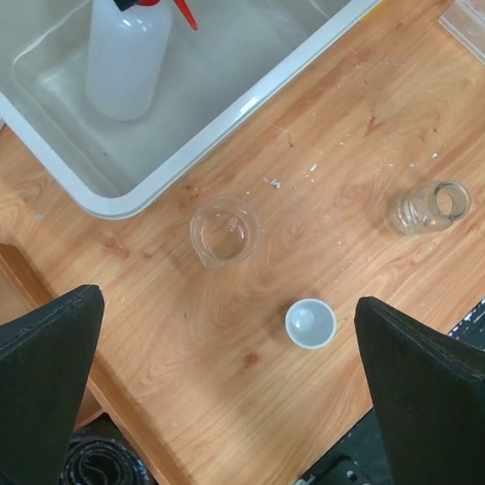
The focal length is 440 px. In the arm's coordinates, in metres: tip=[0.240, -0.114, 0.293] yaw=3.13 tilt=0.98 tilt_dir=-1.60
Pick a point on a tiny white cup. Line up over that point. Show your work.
Tiny white cup: pixel (309, 318)
Going straight down, the gripper lands at: (224, 293)
Gap right in the picture: about 0.079 m
Gap up in the picture: about -0.021 m
Picture right, in the arm's axes = (cos(yaw), sin(yaw)) = (cos(3.13), sin(3.13)) = (-1.000, 0.012)
Picture up, in the arm's axes = (-sin(yaw), cos(yaw)) = (-0.012, -1.000)
Move = gap right * picture right + gap up * picture up = 0.079 * (-1.000, 0.012) + (-0.021) * (-0.012, -1.000) = (-0.079, 0.022) m
Target = tip + move = (0.240, -0.114) + (-0.079, 0.022) = (0.161, -0.092) m
Length of the move = sqrt((-0.079)^2 + 0.022^2) = 0.082 m
Lined up already (within 0.02 m)? 0.082 >= 0.02, so no
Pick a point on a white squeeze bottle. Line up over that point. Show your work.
White squeeze bottle: pixel (129, 39)
Going straight down, the gripper lands at: (224, 293)
Gap right in the picture: about -0.074 m
Gap up in the picture: about 0.188 m
Picture right, in the arm's axes = (cos(yaw), sin(yaw)) = (cos(3.13), sin(3.13)) = (-1.000, 0.012)
Picture up, in the arm's axes = (-sin(yaw), cos(yaw)) = (-0.012, -1.000)
Move = gap right * picture right + gap up * picture up = -0.074 * (-1.000, 0.012) + 0.188 * (-0.012, -1.000) = (0.072, -0.189) m
Target = tip + move = (0.240, -0.114) + (0.072, -0.189) = (0.312, -0.303) m
Length of the move = sqrt(0.072^2 + (-0.189)^2) = 0.202 m
Lined up already (within 0.02 m)? 0.202 >= 0.02, so no
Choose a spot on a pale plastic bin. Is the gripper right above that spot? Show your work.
Pale plastic bin: pixel (11, 37)
Going straight down, the gripper lands at: (224, 293)
Gap right in the picture: about -0.184 m
Gap up in the picture: about 0.213 m
Picture right, in the arm's axes = (cos(yaw), sin(yaw)) = (cos(3.13), sin(3.13)) = (-1.000, 0.012)
Picture up, in the arm's axes = (-sin(yaw), cos(yaw)) = (-0.012, -1.000)
Move = gap right * picture right + gap up * picture up = -0.184 * (-1.000, 0.012) + 0.213 * (-0.012, -1.000) = (0.181, -0.215) m
Target = tip + move = (0.240, -0.114) + (0.181, -0.215) = (0.421, -0.329) m
Length of the move = sqrt(0.181^2 + (-0.215)^2) = 0.281 m
Lined up (within 0.02 m)? 0.281 >= 0.02, so no
